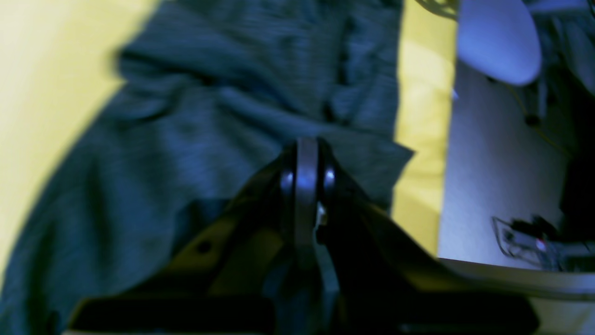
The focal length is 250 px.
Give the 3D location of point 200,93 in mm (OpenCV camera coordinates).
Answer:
(-69, -52, 171)

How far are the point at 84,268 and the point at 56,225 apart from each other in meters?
0.027

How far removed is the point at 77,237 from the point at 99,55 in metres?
0.110

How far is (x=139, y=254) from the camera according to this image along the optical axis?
13.5 cm

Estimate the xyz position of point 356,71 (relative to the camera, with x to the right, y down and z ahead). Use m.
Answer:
(0.042, -0.078, 0.199)

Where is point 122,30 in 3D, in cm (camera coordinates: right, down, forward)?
(-11.8, -9.2, 16.4)

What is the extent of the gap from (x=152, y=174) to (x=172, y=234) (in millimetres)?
37

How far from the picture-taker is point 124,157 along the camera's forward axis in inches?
5.75

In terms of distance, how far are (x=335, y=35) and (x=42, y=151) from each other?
206mm

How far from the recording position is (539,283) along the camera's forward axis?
7.31 inches

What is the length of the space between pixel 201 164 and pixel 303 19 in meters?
0.143

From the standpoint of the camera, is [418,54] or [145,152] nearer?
[145,152]

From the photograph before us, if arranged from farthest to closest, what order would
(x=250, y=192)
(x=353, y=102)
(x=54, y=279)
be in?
1. (x=353, y=102)
2. (x=54, y=279)
3. (x=250, y=192)

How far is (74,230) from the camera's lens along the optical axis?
0.426ft

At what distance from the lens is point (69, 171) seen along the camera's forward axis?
0.448ft

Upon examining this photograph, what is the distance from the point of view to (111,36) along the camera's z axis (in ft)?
0.529

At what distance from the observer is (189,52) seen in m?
0.174

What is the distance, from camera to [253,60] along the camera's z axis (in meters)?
0.184

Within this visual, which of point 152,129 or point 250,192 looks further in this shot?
point 152,129

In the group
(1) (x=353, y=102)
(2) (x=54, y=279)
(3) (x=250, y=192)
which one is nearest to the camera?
(3) (x=250, y=192)

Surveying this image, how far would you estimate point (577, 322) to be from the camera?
0.533 ft

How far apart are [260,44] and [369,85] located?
90 mm

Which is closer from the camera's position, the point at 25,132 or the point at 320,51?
the point at 25,132
